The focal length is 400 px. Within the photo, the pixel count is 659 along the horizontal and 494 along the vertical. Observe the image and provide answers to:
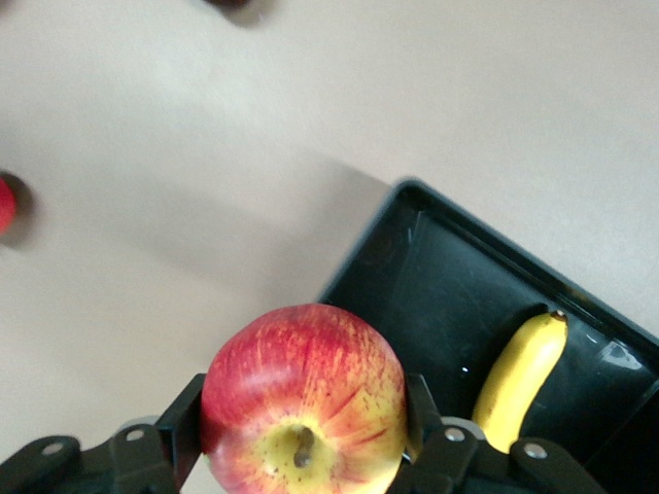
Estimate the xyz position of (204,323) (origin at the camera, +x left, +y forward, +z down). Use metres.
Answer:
(0.133, 0.411, 0.075)

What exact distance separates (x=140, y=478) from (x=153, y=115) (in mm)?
369

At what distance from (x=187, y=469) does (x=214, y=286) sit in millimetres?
286

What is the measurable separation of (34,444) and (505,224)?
354mm

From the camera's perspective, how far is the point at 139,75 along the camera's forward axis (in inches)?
14.81

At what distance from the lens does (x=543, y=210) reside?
13.87 inches

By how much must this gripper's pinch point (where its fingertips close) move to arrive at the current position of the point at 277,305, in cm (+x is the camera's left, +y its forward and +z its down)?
(4.5, 23.4, -0.9)

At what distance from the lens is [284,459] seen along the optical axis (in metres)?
0.12

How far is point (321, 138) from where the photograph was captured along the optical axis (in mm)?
365

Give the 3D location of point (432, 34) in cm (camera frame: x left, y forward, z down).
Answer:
(-8.6, 33.9, -18.6)

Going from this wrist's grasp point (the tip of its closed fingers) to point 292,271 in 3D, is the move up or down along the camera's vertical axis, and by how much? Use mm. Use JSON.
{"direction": "up", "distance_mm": 43}

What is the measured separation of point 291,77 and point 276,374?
0.31m

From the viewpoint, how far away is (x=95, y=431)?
1.479ft

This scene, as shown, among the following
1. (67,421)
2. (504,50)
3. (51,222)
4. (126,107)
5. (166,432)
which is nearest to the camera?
(166,432)

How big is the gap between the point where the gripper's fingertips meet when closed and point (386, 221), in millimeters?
232

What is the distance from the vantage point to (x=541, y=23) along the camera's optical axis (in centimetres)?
32.8

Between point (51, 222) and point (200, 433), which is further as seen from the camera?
point (51, 222)

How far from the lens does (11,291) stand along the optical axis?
434 millimetres

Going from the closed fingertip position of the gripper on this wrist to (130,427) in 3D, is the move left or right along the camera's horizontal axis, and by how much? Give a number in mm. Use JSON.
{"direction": "left", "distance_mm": 47}

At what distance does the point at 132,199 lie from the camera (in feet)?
1.31

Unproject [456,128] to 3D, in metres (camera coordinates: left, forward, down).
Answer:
(-0.109, 0.349, -0.108)

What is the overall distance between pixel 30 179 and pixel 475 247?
45.0cm

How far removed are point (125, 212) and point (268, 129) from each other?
0.559 ft

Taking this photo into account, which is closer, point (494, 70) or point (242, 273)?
point (494, 70)

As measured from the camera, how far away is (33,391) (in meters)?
0.45

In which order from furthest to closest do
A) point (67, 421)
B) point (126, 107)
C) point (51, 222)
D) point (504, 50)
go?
point (67, 421), point (51, 222), point (126, 107), point (504, 50)
